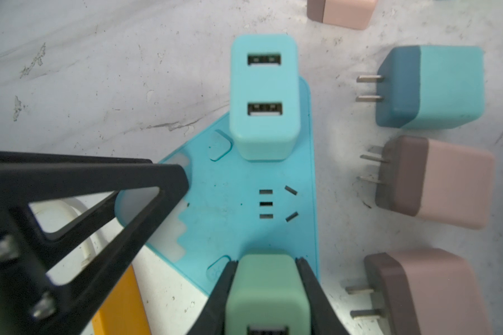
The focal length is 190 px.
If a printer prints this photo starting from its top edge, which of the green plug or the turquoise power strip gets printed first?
the turquoise power strip
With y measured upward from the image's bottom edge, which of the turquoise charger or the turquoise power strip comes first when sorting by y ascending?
the turquoise power strip
